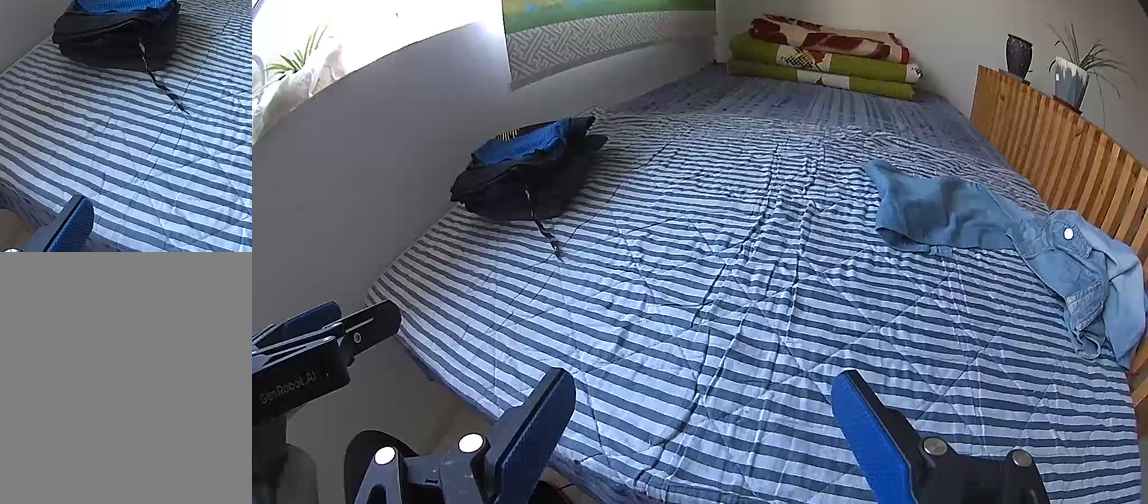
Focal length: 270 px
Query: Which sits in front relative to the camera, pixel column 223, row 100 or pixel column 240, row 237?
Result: pixel column 240, row 237
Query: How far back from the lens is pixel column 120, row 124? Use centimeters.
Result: 44.0 centimeters
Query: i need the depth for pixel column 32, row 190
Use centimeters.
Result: 37.5 centimeters
